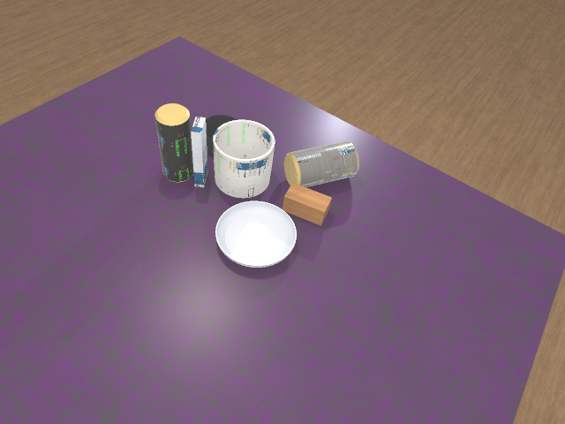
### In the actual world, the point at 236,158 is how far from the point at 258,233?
about 12.5 cm

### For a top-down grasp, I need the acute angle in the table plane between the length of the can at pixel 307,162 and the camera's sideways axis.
about 22 deg

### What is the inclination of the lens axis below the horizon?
about 50 deg

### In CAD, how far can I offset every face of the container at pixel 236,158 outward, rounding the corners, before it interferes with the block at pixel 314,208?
about 4.4 cm

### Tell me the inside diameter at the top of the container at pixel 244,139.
about 9.4 cm

